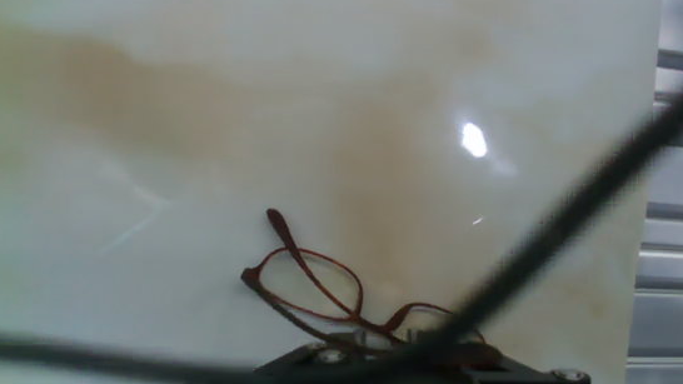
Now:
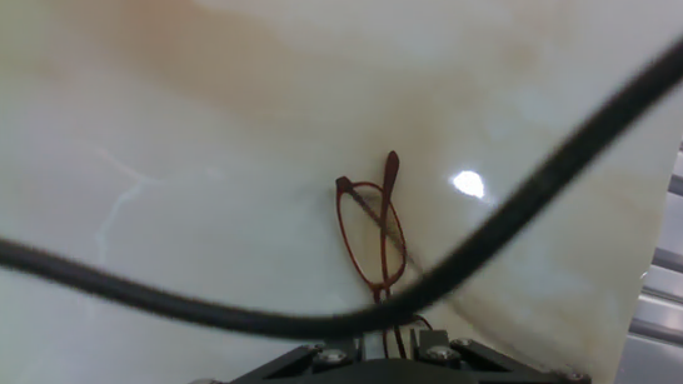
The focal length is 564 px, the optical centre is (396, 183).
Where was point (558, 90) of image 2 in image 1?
[520, 66]
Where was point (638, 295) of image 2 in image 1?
[639, 254]
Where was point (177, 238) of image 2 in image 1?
[169, 288]
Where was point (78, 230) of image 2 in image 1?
[71, 300]
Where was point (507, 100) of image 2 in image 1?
[470, 86]
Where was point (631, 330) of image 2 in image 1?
[639, 287]
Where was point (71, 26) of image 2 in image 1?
[21, 105]
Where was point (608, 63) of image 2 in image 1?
[566, 27]
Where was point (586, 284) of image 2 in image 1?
[584, 252]
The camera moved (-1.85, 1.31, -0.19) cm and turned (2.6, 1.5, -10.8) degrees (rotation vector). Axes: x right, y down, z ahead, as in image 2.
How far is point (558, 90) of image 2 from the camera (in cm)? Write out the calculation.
Match in image 1: (520, 66)
Lens distortion: small
With the camera's turn undone = (520, 66) rotated by (-2.6, -1.5, 10.8) degrees = (521, 116)
Parallax in x = 521 - 558 = -37 px
Pixels from centre = 521 - 396 = 125 px
Depth = (focal length * move right - pixels from centre * move ahead) / parallax = (564 * (-1.85) - 125 * (-0.19)) / (-37) = (-1043.4 - (-23.75)) / (-37) = -1019.65 / (-37) = 27.6 cm
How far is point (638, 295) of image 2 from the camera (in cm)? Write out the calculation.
Match in image 1: (639, 254)
Lens distortion: small
With the camera's turn undone = (639, 254) rotated by (-2.6, -1.5, 10.8) degrees = (604, 322)
Parallax in x = 604 - 638 = -34 px
Pixels from centre = 604 - 396 = 208 px
Depth = (focal length * move right - pixels from centre * move ahead) / parallax = (564 * (-1.85) - 208 * (-0.19)) / (-34) = (-1043.4 - (-39.52)) / (-34) = -1003.88 / (-34) = 29.5 cm
